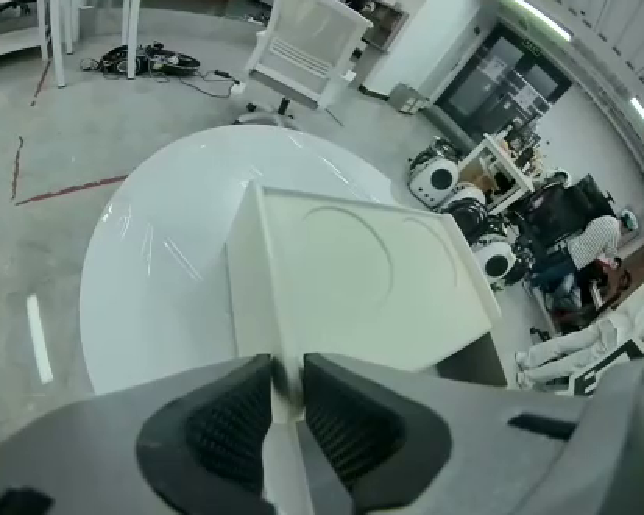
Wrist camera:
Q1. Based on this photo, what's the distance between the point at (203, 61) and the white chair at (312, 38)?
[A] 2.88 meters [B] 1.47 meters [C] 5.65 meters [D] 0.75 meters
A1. B

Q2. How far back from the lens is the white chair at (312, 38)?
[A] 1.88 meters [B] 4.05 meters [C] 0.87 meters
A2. C

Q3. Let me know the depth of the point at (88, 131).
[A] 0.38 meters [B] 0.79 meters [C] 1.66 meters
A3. B

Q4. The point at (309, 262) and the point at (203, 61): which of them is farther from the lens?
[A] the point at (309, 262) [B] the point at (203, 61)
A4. B

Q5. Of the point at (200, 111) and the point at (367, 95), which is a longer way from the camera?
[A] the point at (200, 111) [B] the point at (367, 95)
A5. B

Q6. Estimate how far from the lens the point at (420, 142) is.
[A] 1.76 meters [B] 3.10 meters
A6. B

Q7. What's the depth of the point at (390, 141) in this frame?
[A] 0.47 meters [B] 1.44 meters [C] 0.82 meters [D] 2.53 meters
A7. D

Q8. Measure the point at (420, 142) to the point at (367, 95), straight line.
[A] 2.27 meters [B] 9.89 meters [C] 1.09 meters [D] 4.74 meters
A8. C

